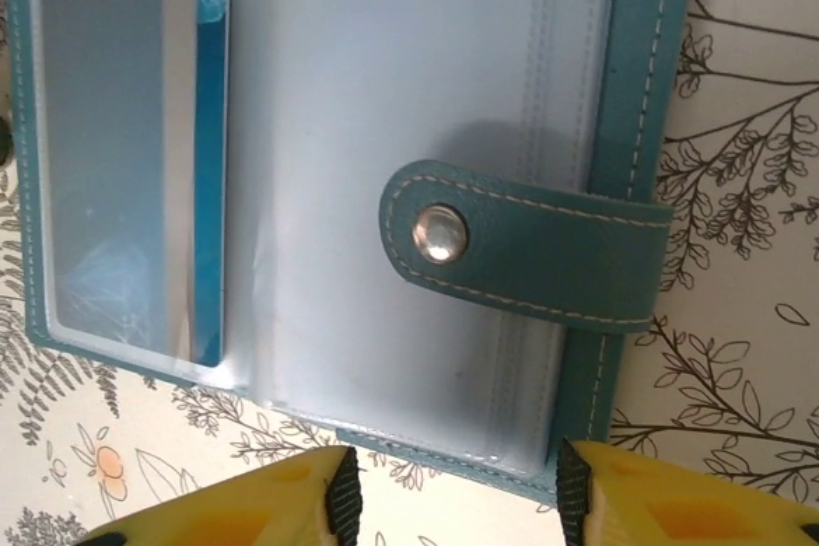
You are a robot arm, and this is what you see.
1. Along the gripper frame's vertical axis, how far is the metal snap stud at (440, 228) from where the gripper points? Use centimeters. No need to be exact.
Up: 4cm
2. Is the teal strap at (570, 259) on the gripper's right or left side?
Right
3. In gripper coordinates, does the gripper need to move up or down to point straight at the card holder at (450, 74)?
Up
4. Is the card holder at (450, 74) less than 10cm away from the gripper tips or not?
Yes
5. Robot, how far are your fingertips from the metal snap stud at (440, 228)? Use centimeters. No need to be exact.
4cm
